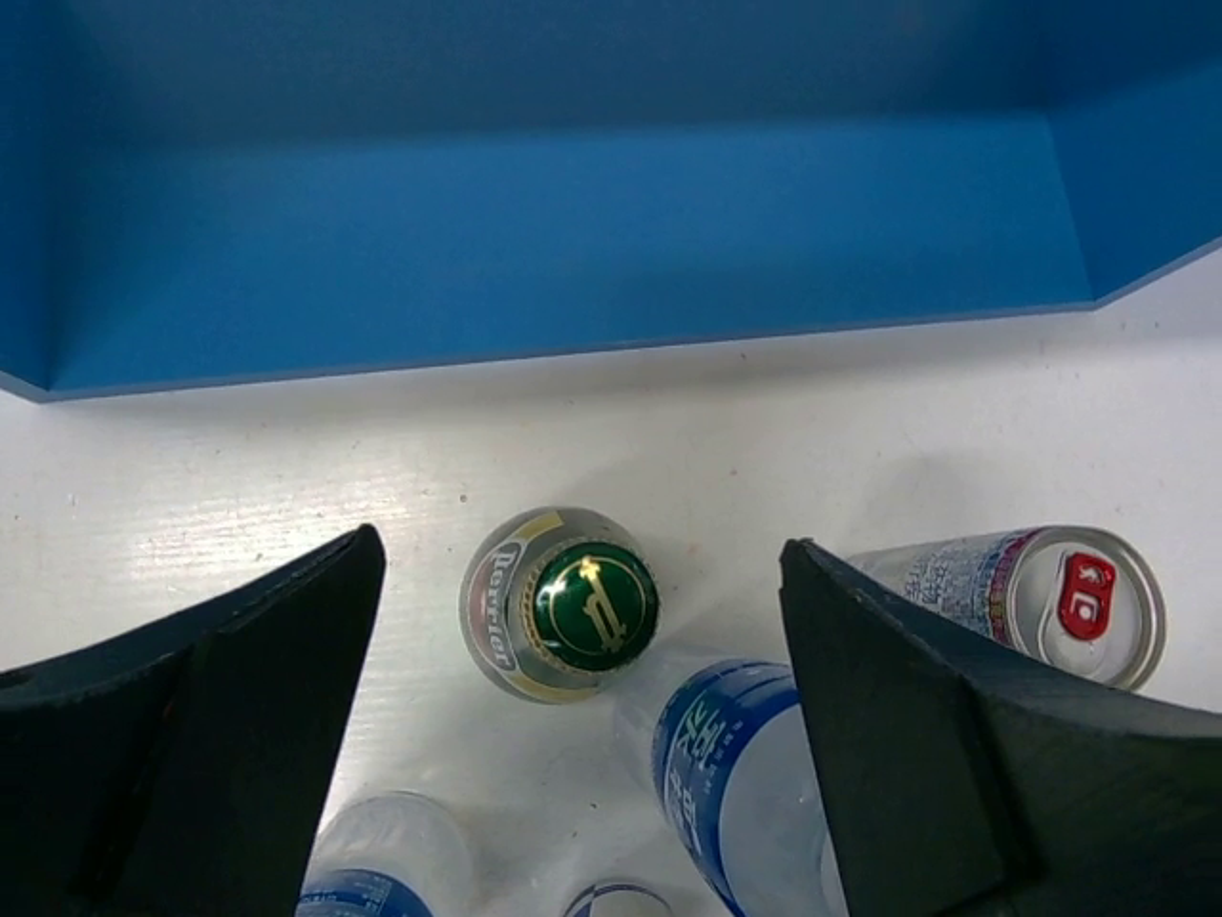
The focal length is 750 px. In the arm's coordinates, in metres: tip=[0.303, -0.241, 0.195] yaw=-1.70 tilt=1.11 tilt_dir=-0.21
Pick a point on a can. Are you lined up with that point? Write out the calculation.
Can: at (1062, 593)
Where the gripper would land if lowered vertically: (578, 552)
Offset right in the picture ~ 0.148 m
Offset up in the picture ~ -0.003 m
Picture right, in the arm's axes = (cos(yaw), sin(yaw)) = (cos(-1.70), sin(-1.70)) = (-0.129, -0.992)
Picture up, in the arm's axes = (-sin(yaw), cos(yaw)) = (0.992, -0.129)
Move = offset right * picture right + offset up * picture up = 0.148 * (-0.129, -0.992) + (-0.003) * (0.992, -0.129) = (-0.022, -0.146) m
New position = tip + move = (0.303, -0.241) + (-0.022, -0.146) = (0.281, -0.387) m
Length of the move = sqrt((-0.022)**2 + (-0.146)**2) = 0.148 m
Lined up (within 0.02 m)? 0.148 >= 0.02, so no
